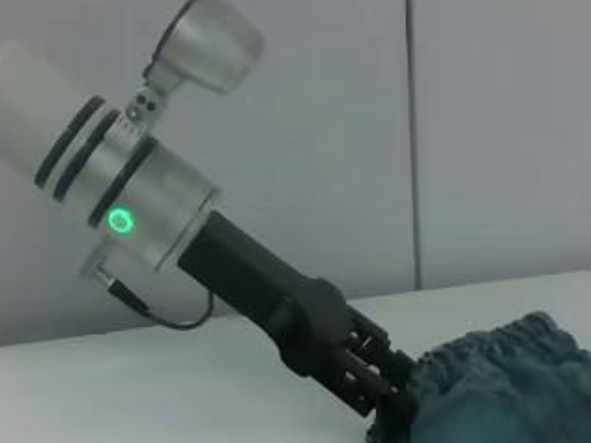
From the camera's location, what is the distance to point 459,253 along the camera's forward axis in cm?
81.8

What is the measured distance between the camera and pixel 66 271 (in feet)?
2.594

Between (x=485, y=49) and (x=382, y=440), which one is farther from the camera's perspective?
(x=485, y=49)

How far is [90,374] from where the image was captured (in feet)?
2.361

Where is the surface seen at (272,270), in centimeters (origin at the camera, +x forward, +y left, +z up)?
(56.2, 1.2, -2.4)

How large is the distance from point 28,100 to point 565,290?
43.0cm

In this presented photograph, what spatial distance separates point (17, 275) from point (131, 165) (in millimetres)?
297

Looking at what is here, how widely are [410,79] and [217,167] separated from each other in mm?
141

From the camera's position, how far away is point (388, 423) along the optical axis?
0.584 metres

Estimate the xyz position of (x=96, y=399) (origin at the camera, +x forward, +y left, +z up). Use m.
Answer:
(0.683, 0.122, -0.109)

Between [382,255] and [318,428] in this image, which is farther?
[382,255]

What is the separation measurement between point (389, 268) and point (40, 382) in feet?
0.859

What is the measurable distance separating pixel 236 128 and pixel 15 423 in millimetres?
246

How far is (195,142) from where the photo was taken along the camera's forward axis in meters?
0.767

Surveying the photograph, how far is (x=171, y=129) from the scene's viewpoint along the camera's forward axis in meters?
0.761

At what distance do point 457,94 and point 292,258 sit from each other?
0.159 meters

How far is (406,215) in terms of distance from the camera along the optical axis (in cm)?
80.3

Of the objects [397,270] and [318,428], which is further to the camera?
[397,270]

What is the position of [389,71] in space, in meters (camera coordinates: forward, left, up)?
(0.763, -0.062, 0.098)

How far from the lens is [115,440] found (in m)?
0.627

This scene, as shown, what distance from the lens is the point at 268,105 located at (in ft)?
2.502
